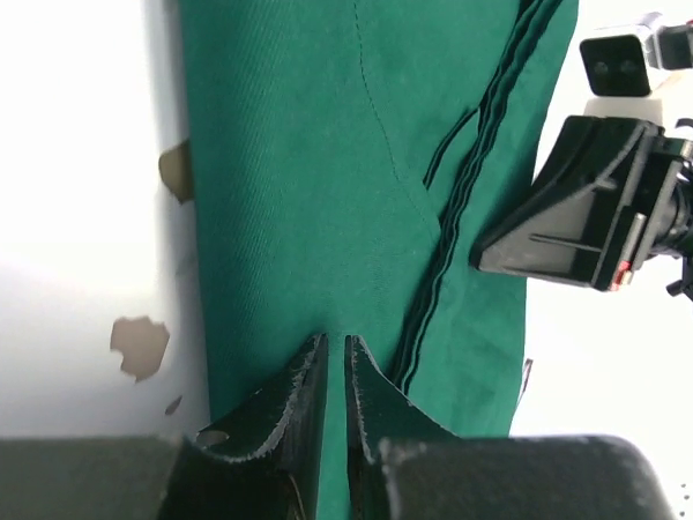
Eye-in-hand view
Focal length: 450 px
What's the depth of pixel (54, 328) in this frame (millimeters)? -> Around 78 millimeters.
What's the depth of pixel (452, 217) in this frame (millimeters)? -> Around 225 millimeters.
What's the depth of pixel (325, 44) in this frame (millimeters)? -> Around 117 millimeters.
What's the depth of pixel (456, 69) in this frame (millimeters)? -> Around 187 millimeters.
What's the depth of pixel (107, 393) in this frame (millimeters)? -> Around 90 millimeters.
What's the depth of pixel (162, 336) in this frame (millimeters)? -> Around 97 millimeters.
